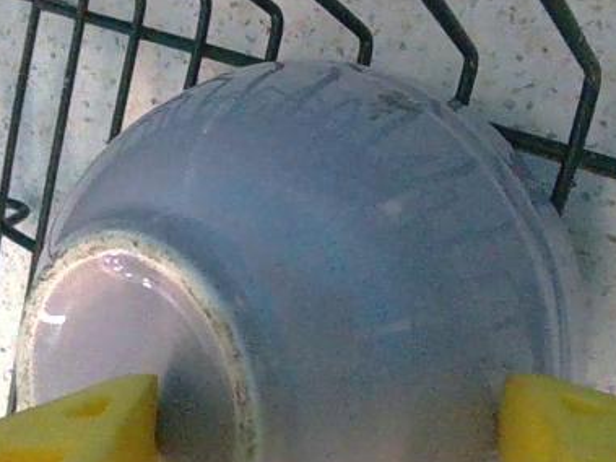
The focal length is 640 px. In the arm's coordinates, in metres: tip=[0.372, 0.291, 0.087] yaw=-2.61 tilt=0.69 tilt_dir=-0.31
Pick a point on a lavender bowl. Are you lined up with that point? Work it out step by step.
Lavender bowl: pixel (324, 248)
Going straight down, the gripper lands at: (335, 408)
Error right in the image ≈ 0.003 m
Error up in the image ≈ 0.025 m
Image right, in the arm's axes = (cos(yaw), sin(yaw)) = (cos(-2.61), sin(-2.61)) = (-0.862, -0.507)
Image up, in the arm's axes = (-sin(yaw), cos(yaw)) = (0.507, -0.862)
Move = error right · image right + error up · image up = 0.003 · (-0.862, -0.507) + 0.025 · (0.507, -0.862) = (0.010, -0.023) m
Target = tip + move = (0.372, 0.291) + (0.010, -0.023) = (0.382, 0.268) m
Length of the move = √(0.010² + (-0.023)²) = 0.025 m
Lined up (within 0.02 m)? 0.025 ≥ 0.02, so no
